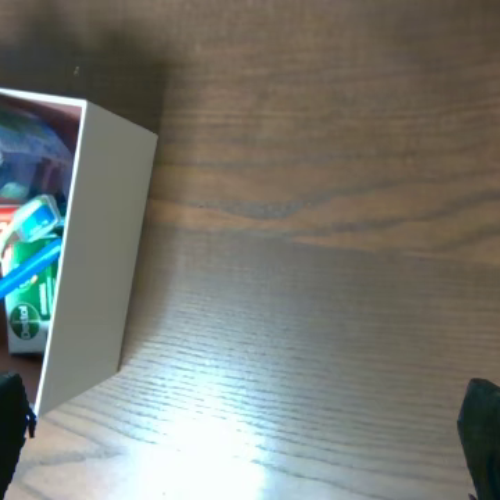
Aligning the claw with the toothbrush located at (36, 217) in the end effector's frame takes 0.14 m to the left and 0.04 m down.
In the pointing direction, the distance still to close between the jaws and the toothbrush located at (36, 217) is 0.22 m.
